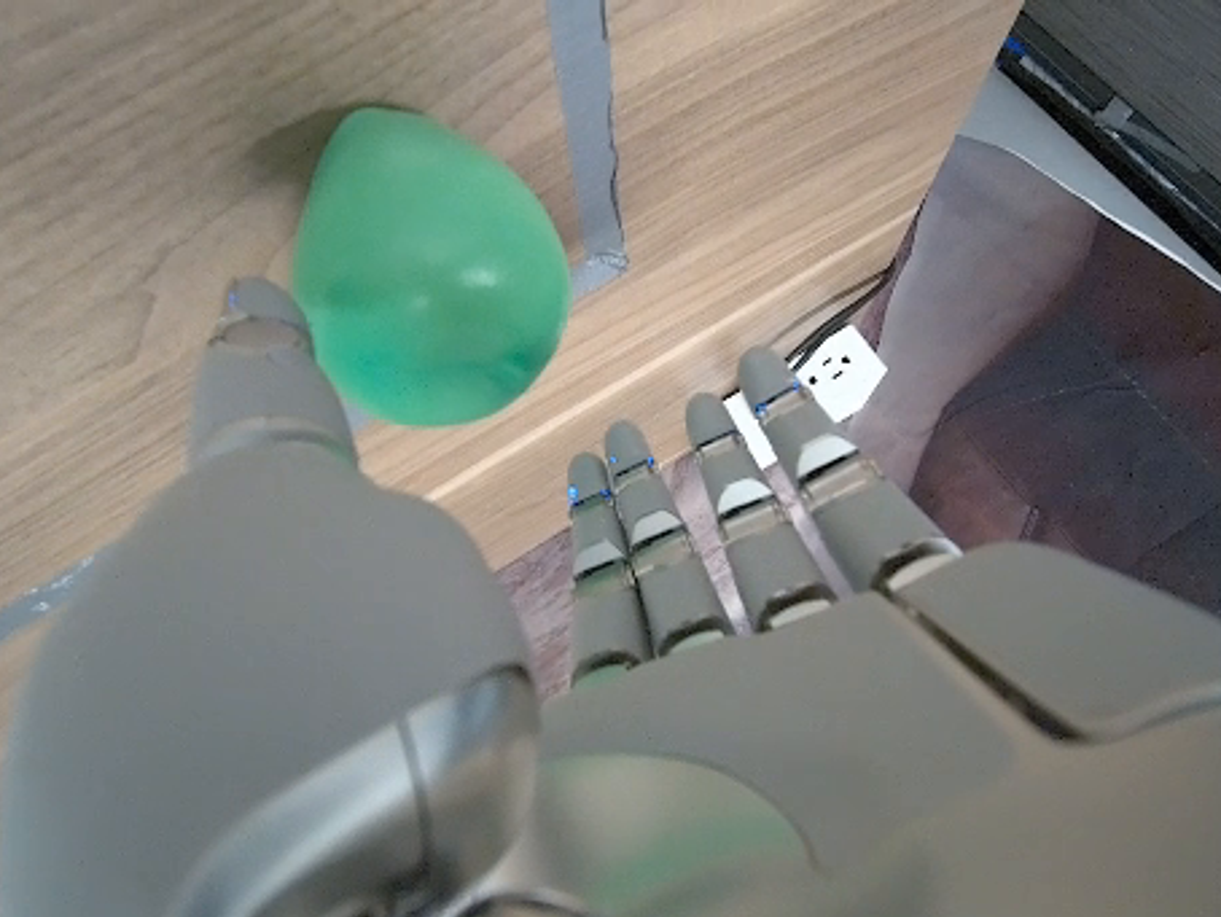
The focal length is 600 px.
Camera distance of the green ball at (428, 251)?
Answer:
~0.133 m
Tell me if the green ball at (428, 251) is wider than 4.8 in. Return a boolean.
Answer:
False
